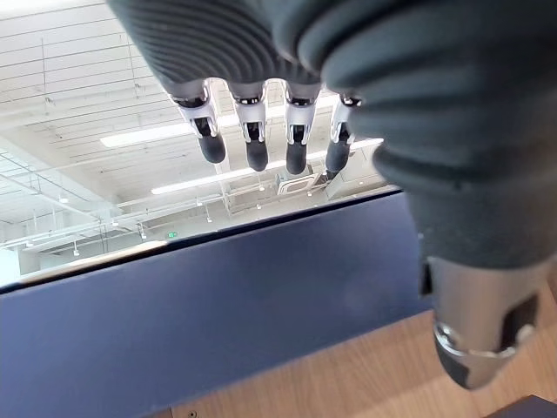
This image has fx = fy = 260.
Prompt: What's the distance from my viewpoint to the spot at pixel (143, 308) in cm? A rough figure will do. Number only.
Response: 12

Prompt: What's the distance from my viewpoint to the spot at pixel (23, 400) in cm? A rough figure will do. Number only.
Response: 10

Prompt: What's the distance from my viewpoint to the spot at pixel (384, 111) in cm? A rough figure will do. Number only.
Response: 5

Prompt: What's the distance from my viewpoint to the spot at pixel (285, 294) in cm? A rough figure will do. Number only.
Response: 13

